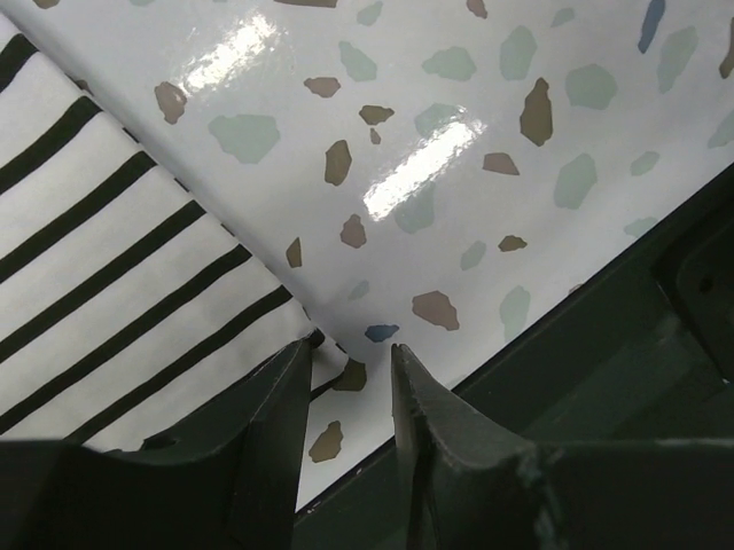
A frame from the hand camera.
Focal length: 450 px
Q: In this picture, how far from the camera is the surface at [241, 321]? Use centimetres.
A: 15.1cm from the camera.
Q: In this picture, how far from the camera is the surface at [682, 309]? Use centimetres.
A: 17.1cm from the camera.
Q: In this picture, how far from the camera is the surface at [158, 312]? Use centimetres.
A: 14.6cm from the camera.
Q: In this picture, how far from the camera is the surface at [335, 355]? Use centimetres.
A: 16.0cm from the camera.
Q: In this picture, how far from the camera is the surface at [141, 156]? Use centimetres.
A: 13.1cm from the camera.
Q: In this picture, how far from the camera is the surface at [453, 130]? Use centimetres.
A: 14.4cm from the camera.
